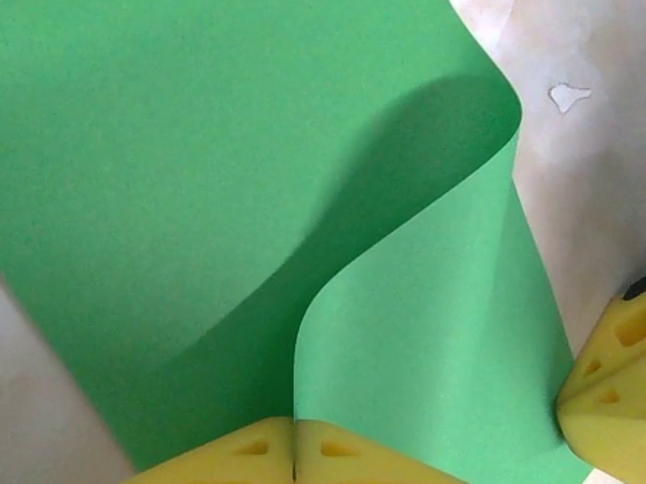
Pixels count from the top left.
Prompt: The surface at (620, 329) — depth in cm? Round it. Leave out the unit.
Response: 15

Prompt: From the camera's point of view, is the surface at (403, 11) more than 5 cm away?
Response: yes

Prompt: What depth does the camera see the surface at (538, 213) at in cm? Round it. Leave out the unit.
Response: 14

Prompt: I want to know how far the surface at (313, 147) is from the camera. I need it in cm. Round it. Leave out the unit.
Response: 10

